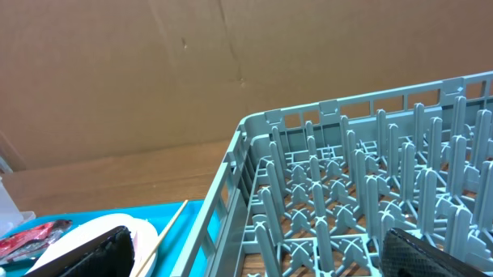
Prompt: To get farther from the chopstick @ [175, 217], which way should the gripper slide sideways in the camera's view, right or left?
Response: right

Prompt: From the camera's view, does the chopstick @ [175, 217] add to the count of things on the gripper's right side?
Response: no

